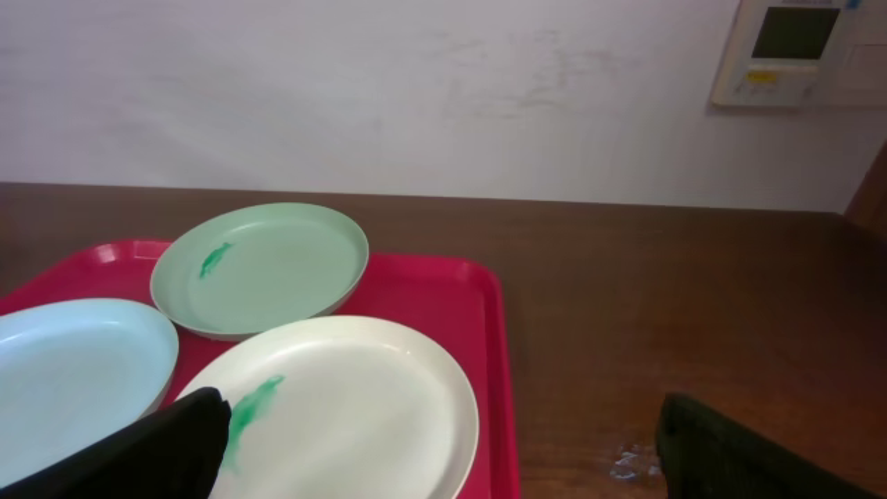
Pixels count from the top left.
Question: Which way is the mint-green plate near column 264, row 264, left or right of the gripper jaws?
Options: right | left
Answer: left

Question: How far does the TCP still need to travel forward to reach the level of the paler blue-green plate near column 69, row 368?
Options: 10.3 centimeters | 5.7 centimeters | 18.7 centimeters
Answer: 18.7 centimeters

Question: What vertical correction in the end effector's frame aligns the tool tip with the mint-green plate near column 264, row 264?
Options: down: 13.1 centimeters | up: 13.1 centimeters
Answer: down: 13.1 centimeters

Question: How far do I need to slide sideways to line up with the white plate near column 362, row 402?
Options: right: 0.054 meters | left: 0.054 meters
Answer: left: 0.054 meters

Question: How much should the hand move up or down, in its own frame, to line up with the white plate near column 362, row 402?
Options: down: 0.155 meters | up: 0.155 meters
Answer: down: 0.155 meters

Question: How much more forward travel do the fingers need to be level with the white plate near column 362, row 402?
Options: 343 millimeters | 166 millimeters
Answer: 166 millimeters

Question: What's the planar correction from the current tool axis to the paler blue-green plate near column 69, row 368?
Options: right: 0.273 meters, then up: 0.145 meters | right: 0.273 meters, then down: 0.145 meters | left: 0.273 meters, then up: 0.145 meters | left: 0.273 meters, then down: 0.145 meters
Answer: left: 0.273 meters, then down: 0.145 meters

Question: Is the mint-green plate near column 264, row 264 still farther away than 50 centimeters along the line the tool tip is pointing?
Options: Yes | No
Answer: No

